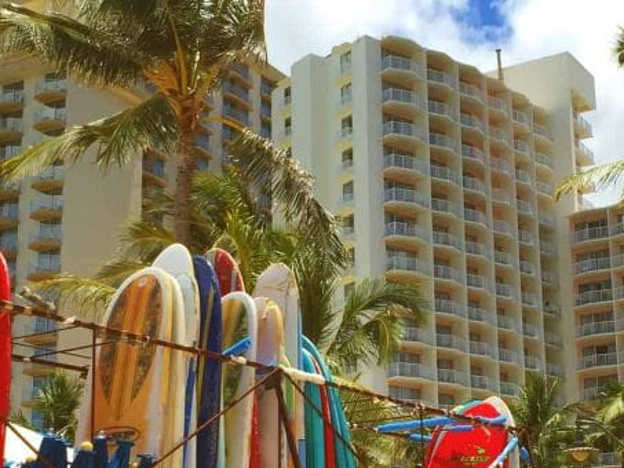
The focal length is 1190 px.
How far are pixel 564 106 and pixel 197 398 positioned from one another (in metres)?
68.1

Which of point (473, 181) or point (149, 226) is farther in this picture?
point (473, 181)

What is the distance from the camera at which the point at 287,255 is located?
65.1 ft

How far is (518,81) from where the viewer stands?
76.0 m

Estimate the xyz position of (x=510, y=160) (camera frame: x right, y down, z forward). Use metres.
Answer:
(11.81, -4.37, 70.57)

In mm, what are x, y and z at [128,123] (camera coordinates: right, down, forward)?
(-2540, -1528, 16855)

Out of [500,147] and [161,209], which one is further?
[500,147]

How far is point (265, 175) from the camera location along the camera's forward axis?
1793 centimetres

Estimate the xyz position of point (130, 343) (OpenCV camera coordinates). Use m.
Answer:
(-1.18, 0.71, 7.74)

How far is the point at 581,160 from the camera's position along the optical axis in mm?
75146

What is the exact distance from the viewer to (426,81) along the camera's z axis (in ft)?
221

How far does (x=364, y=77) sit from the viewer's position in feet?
215

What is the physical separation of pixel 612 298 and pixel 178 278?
64.5 metres

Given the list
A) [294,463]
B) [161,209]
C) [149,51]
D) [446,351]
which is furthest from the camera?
[446,351]

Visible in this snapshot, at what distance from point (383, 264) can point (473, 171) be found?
993 cm

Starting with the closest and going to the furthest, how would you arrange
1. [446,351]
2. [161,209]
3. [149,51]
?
[149,51], [161,209], [446,351]

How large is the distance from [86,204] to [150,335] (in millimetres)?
54275

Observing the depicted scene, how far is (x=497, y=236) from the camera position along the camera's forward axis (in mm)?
68496

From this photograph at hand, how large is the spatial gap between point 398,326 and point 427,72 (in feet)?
154

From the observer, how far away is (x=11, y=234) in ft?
209

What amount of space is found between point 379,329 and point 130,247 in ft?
16.4

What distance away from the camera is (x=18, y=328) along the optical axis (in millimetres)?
59699

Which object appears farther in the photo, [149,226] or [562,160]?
[562,160]
